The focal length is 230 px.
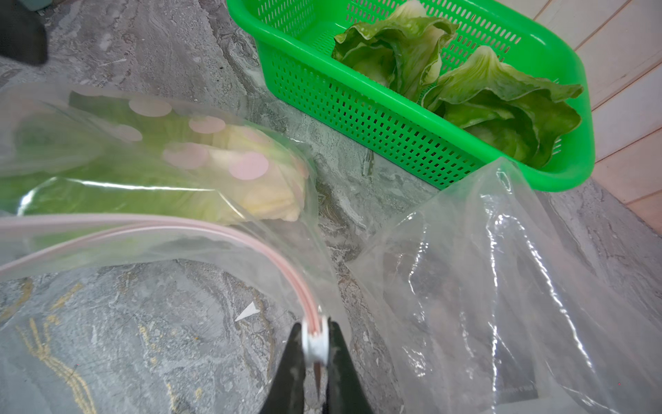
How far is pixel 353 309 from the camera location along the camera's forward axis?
0.698ft

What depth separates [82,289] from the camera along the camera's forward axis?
0.19 metres

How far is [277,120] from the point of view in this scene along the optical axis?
0.962ft

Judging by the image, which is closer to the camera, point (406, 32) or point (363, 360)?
point (363, 360)

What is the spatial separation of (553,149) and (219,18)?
45.9 cm

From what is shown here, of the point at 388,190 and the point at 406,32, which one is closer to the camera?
the point at 406,32

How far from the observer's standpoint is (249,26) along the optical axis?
213mm

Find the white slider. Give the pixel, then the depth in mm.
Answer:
(315,346), 76 mm

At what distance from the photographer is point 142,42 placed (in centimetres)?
31.1

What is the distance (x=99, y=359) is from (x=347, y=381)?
20.8 centimetres

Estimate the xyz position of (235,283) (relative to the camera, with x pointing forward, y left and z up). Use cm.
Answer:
(20.6, 7.3, -6.6)

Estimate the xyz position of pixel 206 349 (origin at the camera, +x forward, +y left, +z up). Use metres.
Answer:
(0.183, 0.088, -0.107)

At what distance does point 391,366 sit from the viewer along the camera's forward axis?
0.20 meters

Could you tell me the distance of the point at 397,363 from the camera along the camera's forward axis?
20.0cm

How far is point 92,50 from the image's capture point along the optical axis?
29.3 centimetres

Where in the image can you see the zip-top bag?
(89, 251)

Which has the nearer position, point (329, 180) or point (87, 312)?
point (87, 312)

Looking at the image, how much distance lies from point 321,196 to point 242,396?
177 millimetres

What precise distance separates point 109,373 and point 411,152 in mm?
318
